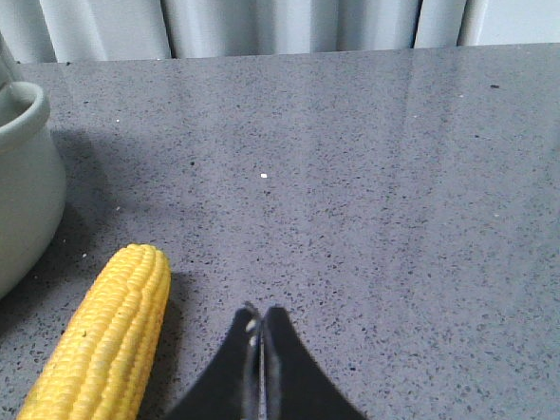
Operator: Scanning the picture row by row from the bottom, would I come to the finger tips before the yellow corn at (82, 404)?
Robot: no
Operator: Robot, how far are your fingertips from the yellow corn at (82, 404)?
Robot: 11.8cm
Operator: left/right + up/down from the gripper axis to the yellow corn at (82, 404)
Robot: left 7.4cm and down 7.2cm
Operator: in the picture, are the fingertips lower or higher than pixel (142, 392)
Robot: higher
